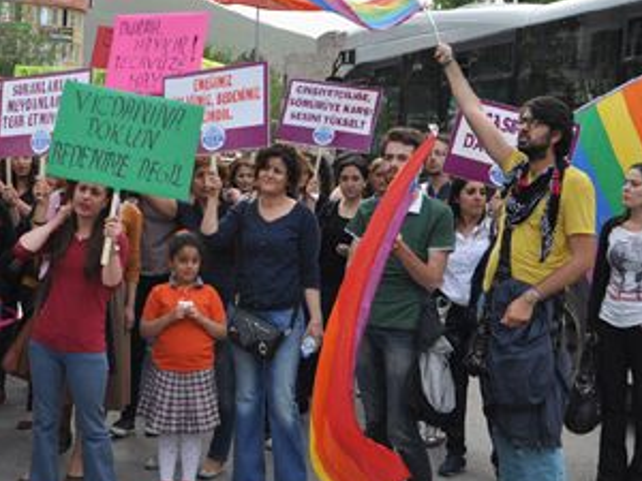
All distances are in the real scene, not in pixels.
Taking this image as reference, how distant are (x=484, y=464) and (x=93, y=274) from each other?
2.70 m

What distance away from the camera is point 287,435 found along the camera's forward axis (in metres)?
6.39

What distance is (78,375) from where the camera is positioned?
5972 millimetres

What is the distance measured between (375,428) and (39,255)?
71.6 inches

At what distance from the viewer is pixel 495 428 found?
5.82 metres

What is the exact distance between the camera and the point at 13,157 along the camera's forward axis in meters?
9.07

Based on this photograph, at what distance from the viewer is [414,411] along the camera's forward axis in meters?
5.97

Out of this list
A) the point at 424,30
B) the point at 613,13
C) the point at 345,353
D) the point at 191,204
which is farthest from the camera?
the point at 424,30

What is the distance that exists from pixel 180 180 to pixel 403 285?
48.1 inches

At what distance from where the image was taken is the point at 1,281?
734 cm

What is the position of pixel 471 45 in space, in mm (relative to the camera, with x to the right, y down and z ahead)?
(1425, -1852, 12269)

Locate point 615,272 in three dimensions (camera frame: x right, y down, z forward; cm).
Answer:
(155, 17, 693)

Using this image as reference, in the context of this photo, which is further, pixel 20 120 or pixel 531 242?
pixel 20 120

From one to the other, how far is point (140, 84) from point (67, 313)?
3591 millimetres

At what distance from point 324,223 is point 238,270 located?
170 centimetres

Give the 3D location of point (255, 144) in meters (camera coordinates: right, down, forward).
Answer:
(-0.42, -0.62, 8.24)

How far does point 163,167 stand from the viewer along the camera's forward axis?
622 centimetres

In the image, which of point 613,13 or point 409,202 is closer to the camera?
point 409,202

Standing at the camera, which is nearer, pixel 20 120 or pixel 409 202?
pixel 409 202

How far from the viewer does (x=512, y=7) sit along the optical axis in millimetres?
11792

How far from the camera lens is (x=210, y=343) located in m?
6.54

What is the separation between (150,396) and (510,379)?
73.6 inches

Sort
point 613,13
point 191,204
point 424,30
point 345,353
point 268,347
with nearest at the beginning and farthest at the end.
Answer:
point 345,353 < point 268,347 < point 191,204 < point 613,13 < point 424,30
